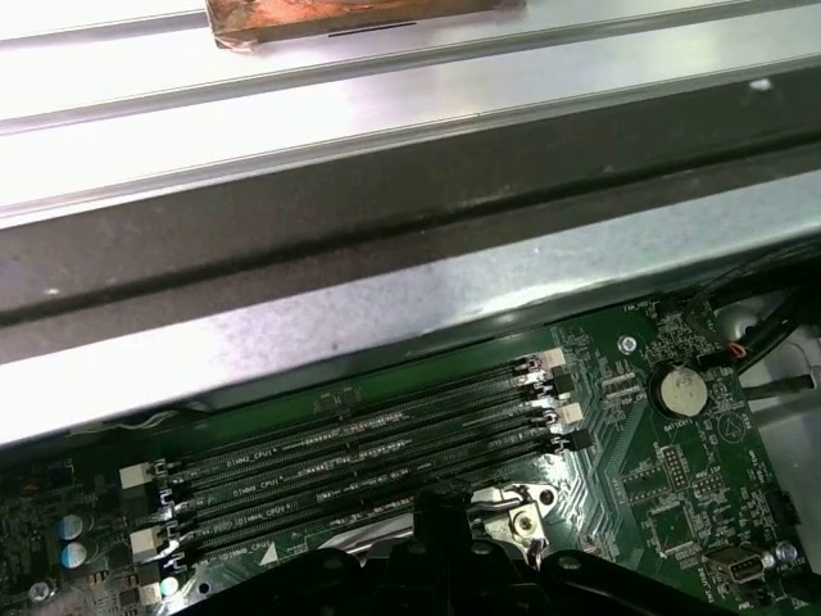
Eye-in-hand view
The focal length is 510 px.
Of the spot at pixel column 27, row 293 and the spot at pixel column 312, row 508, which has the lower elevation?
It's the spot at pixel column 312, row 508.
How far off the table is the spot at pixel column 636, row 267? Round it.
Its height is 6 inches.
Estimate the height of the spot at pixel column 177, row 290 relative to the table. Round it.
Its height is 7 inches.
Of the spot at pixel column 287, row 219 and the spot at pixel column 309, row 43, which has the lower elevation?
It's the spot at pixel column 309, row 43.
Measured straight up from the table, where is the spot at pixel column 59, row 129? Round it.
Its height is 0 inches.
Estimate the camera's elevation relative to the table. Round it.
It's 8 inches up.
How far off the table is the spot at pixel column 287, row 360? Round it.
It's 7 inches up.
